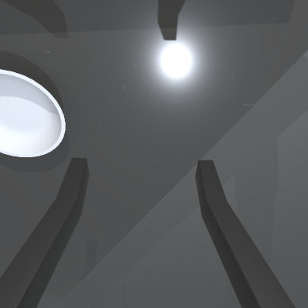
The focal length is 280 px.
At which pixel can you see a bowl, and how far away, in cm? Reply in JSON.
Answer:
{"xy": [10, 113], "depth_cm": 22.6}

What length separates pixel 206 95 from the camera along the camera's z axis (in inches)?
8.88

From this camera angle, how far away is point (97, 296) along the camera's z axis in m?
2.539

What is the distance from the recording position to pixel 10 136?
238mm

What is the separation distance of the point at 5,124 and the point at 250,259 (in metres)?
0.217

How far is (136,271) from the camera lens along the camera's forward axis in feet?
7.408

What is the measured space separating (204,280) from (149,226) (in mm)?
927

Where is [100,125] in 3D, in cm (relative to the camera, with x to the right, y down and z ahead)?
(-4.7, -2.5, 24.2)

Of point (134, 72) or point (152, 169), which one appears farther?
point (152, 169)

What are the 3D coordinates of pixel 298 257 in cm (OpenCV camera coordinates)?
(113.8, 81.0, 218.4)

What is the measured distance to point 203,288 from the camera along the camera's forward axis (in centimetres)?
249.5

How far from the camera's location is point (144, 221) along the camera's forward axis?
182.6 centimetres

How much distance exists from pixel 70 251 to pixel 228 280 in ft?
7.798

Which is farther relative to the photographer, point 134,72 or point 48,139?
point 48,139

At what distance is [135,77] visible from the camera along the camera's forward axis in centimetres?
21.4

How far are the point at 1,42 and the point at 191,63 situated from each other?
0.446 feet

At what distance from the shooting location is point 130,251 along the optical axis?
6.751 feet

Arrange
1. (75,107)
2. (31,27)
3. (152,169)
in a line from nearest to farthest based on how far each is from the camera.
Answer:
(31,27) → (75,107) → (152,169)
